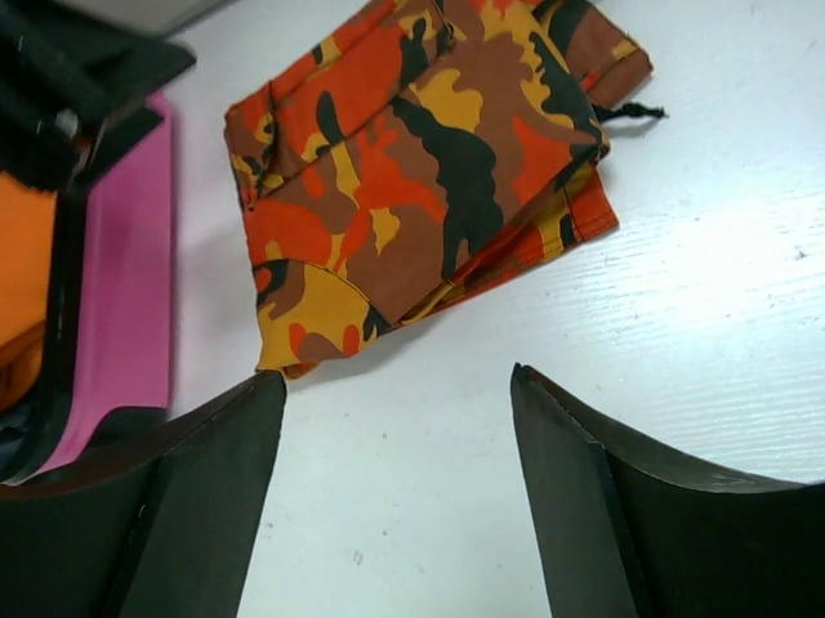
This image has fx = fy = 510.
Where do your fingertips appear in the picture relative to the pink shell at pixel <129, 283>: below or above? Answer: below
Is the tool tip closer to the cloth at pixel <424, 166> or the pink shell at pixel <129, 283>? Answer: closer: the cloth
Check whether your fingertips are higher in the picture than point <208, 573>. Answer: yes
